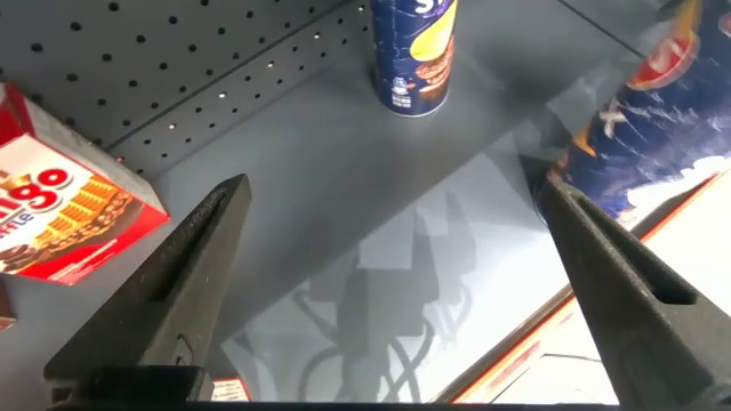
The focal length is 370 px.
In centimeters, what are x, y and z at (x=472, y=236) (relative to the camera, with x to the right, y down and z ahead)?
(8.3, 2.2, 29.4)

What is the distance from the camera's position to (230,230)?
0.353 ft

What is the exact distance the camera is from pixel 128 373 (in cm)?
6.2

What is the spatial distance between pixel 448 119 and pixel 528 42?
11.8 cm

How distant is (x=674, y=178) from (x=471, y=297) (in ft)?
0.471

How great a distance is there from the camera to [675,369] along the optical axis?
71 millimetres

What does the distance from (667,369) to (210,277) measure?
102 mm

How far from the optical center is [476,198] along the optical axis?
0.306 metres

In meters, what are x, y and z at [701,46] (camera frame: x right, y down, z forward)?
(0.123, -0.059, 0.137)

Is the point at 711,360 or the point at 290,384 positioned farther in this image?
the point at 290,384

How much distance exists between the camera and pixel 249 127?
34.9 centimetres

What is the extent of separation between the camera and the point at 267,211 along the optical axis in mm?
316

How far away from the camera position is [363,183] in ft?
1.044

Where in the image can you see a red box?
(57,217)

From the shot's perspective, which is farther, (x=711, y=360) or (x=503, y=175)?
(x=503, y=175)

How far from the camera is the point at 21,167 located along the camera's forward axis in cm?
20.9
